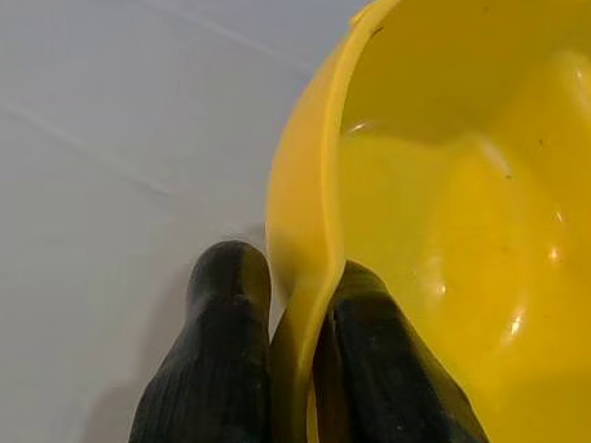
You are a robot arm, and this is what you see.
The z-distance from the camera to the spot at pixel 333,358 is 3 in.
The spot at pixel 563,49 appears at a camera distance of 6 in.
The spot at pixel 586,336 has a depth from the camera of 6 in.
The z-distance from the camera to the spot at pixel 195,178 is 8 in.
